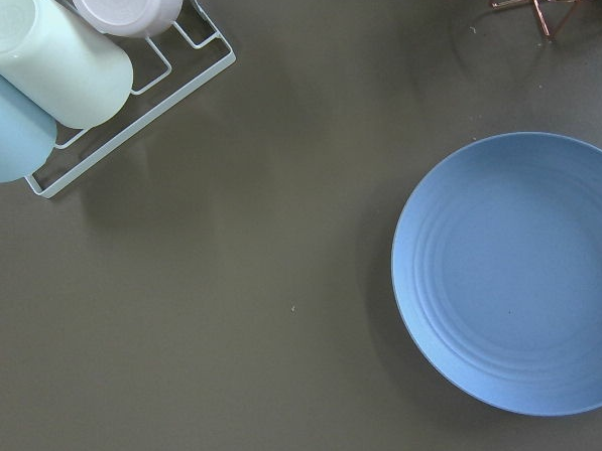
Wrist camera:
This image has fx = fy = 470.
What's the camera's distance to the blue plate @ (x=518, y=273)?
39.3 cm
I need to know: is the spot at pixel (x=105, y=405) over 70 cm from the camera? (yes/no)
No
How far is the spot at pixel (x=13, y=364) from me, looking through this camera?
42.5 cm
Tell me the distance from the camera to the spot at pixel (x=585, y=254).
39.0 cm
